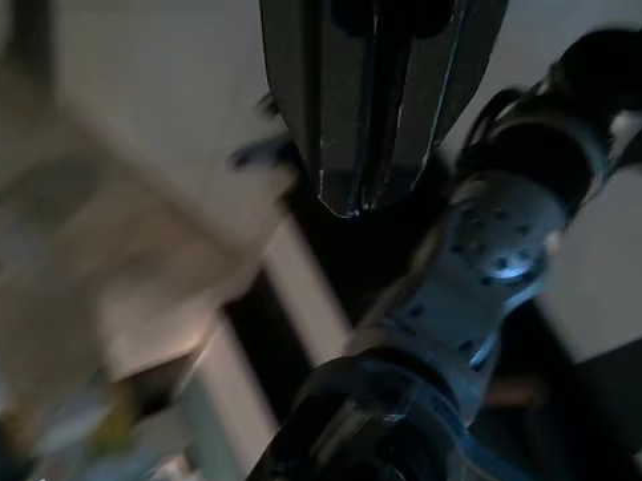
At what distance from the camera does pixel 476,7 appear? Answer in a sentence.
From the viewpoint of this photo, pixel 476,7 is 0.066 m away.
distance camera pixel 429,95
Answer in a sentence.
The estimated depth of pixel 429,95 from the camera is 0.075 m.
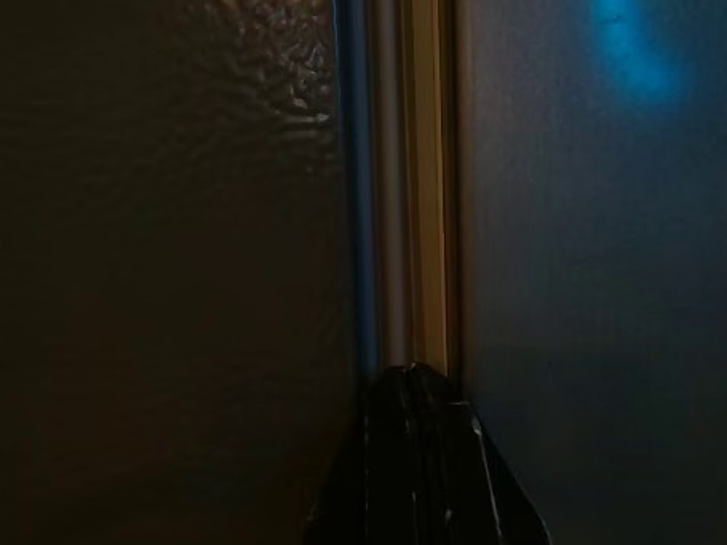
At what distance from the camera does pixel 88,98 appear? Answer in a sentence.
From the viewpoint of this photo, pixel 88,98 is 0.096 m away.
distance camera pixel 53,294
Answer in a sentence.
The estimated depth of pixel 53,294 from the camera is 0.100 m.
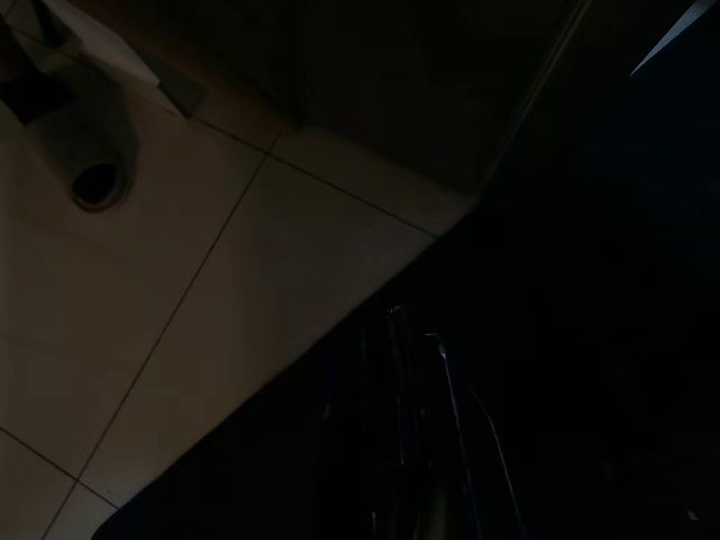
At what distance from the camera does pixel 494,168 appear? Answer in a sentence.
From the viewpoint of this photo, pixel 494,168 is 0.539 m away.
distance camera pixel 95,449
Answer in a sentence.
The estimated depth of pixel 95,449 from the camera is 0.684 m.
